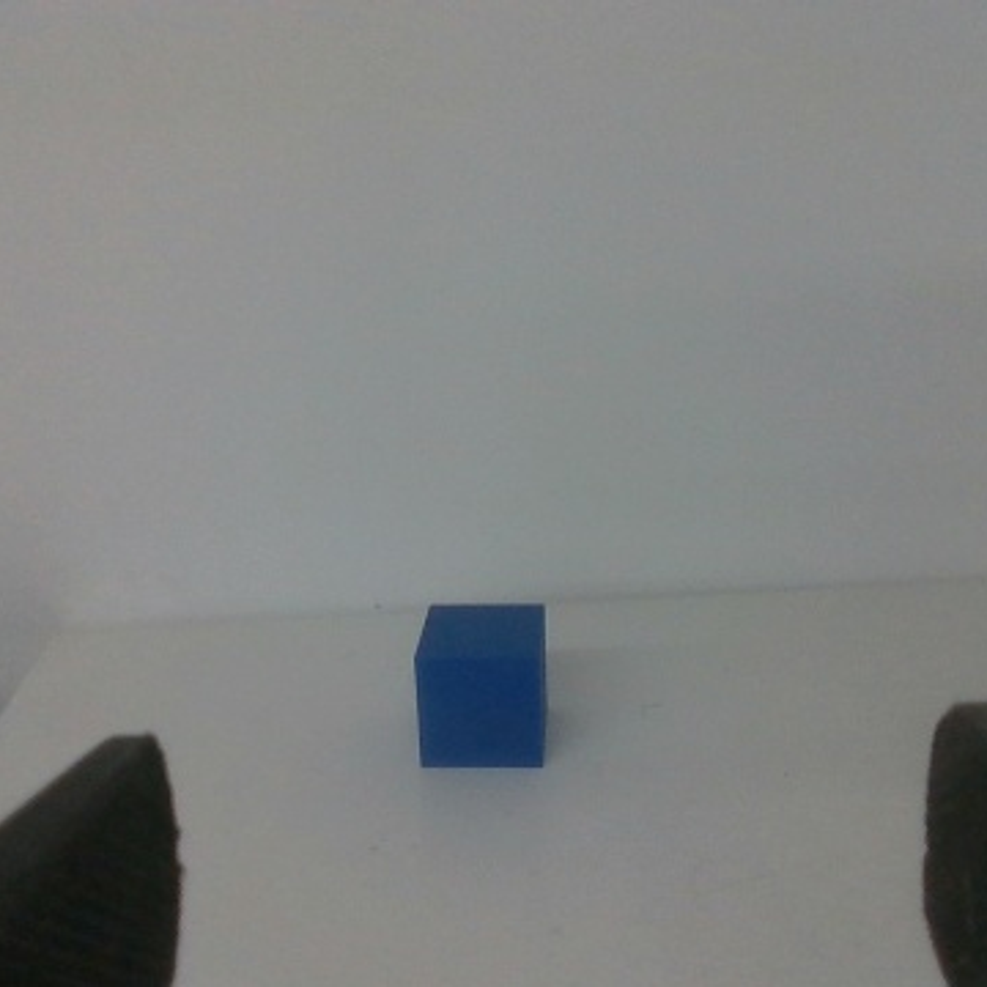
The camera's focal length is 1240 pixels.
What's the minimum gripper opening that fits around the blue cube (millimeters)? Answer: It's about 51 millimetres across.
I'd like the distance from the camera to the blue cube. (Unit: millimeters) Answer: I'd estimate 508 millimetres.
